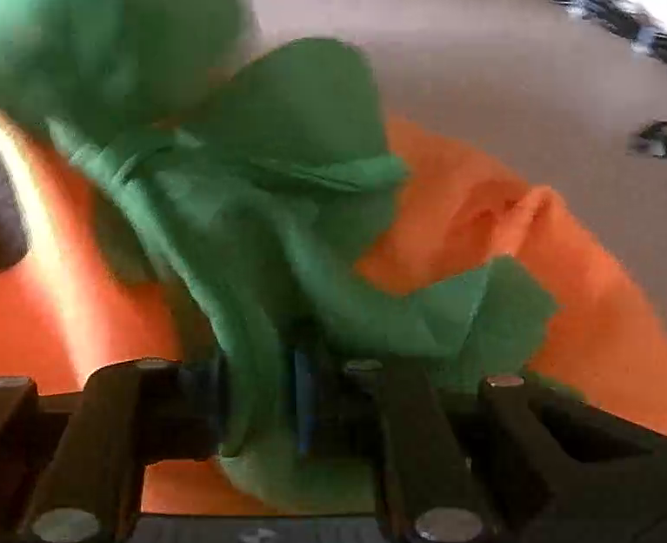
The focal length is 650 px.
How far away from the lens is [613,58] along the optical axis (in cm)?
34.8

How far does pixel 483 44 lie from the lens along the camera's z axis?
33.3 centimetres

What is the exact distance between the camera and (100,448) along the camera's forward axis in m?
0.071

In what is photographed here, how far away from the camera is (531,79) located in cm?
32.2

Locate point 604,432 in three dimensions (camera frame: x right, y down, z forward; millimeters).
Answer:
(35, 22, 77)

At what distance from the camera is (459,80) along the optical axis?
31.1cm

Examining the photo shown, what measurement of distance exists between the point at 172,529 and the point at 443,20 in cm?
33.5

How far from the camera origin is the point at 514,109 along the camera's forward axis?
1.001 ft

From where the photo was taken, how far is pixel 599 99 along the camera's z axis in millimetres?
324

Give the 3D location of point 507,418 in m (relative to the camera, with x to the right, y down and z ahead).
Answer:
(0.023, 0.019, 0.080)

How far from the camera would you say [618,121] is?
1.035 feet

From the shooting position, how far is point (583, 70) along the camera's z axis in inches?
13.21

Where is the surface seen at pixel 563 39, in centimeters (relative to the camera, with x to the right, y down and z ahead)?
(14.1, -13.3, 34.9)
